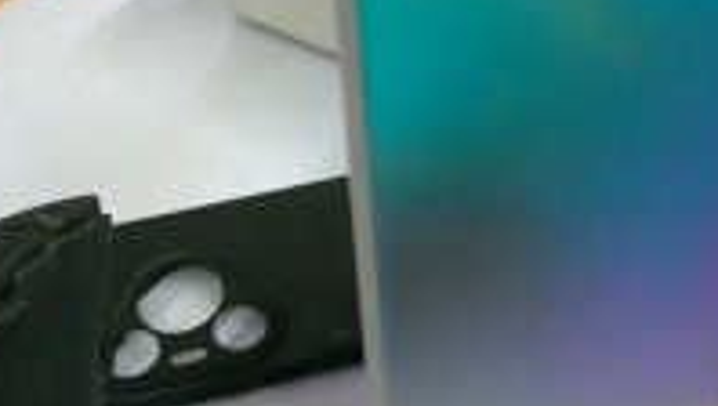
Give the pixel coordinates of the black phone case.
x=215, y=313
